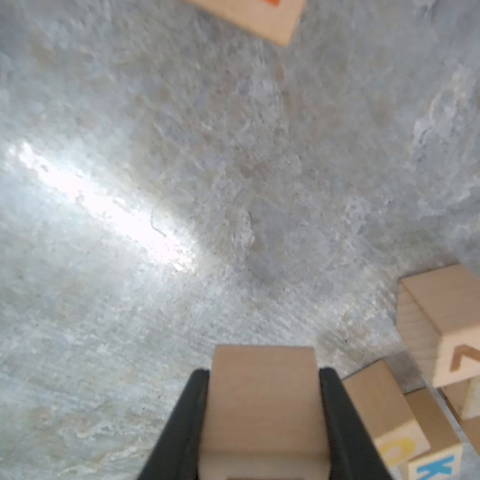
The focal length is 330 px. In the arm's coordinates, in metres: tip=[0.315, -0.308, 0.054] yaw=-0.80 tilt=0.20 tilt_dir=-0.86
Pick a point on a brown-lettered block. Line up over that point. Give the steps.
Brown-lettered block: at (264, 431)
Where the gripper would land: (243, 287)
Offset right in the picture ~ -0.004 m
Offset up in the picture ~ 0.009 m, after correcting for the viewing angle (in raw pixels, the point is below the landing spot)
Picture right, in the arm's axes = (cos(yaw), sin(yaw)) = (cos(-0.80), sin(-0.80)) = (0.697, -0.717)
Picture up, in the arm's axes = (-sin(yaw), cos(yaw)) = (0.717, 0.697)
Move = offset right * picture right + offset up * picture up = -0.004 * (0.697, -0.717) + 0.009 * (0.717, 0.697) = (0.004, 0.009) m
New position = tip + move = (0.315, -0.308) + (0.004, 0.009) = (0.319, -0.299) m
Length of the move = sqrt(0.004**2 + 0.009**2) = 0.010 m
Already lined up (within 0.02 m)? 0.010 < 0.02, so yes
